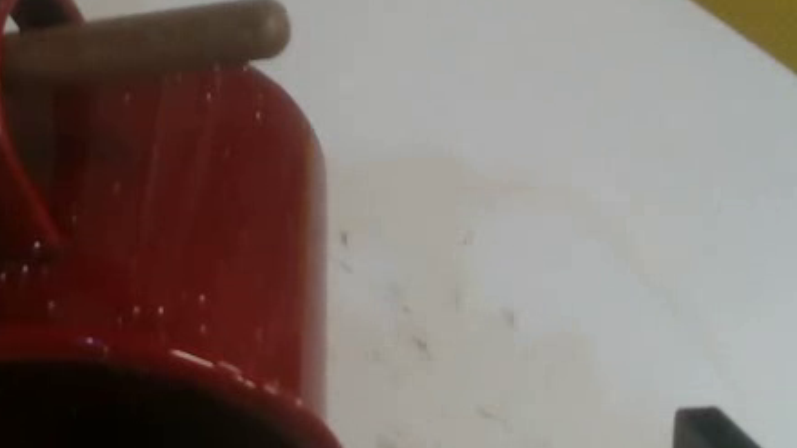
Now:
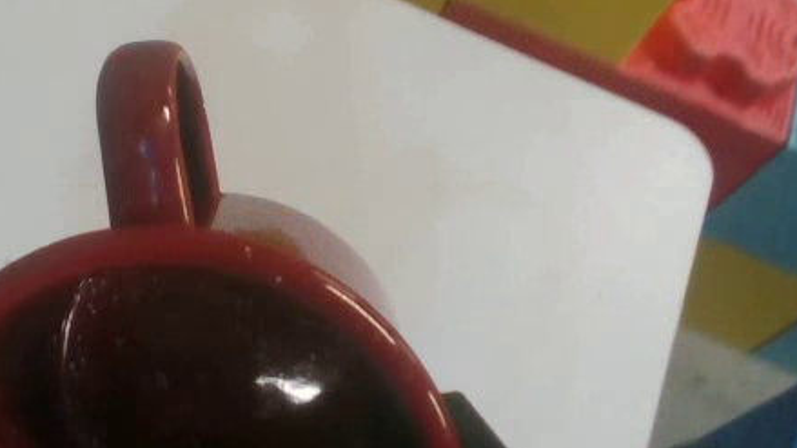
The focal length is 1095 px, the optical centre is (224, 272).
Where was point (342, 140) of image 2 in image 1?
[742, 212]
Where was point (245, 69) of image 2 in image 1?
[633, 104]
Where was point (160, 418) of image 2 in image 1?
out of view
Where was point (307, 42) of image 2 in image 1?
[703, 97]
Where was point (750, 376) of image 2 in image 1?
out of view
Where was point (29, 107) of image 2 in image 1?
[384, 72]
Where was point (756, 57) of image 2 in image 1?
out of view
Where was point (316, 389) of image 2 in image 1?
out of view
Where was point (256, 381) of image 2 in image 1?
out of view
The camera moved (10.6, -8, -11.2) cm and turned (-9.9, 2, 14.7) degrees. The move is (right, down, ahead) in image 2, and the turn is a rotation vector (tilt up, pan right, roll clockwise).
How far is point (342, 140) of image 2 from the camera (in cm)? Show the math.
Same point in image 1: (742, 212)
Lens distortion: small
Without the rotation = (742, 212) rotated by (9.9, -2, -14.7) degrees = (656, -106)
Parallax in x = 656 - 342 = 314 px
Pixels from centre = 656 - 224 = 432 px
Depth = (focal length * move right - pixels from centre * move ahead) / parallax = (1095 * 10.6 - 432 * (-11.2)) / 314 = (11607 - (-4838.4)) / 314 = 16445.4 / 314 = 52.4 cm
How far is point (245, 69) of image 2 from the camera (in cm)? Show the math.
Same point in image 1: (633, 104)
Lens distortion: small
Without the rotation = (633, 104) rotated by (9.9, -2, -14.7) degrees = (527, -191)
Parallax in x = 527 - 245 = 282 px
Pixels from centre = 527 - 224 = 303 px
Depth = (focal length * move right - pixels from centre * move ahead) / parallax = (1095 * 10.6 - 303 * (-11.2)) / 282 = (11607 - (-3393.6)) / 282 = 15000.6 / 282 = 53.2 cm
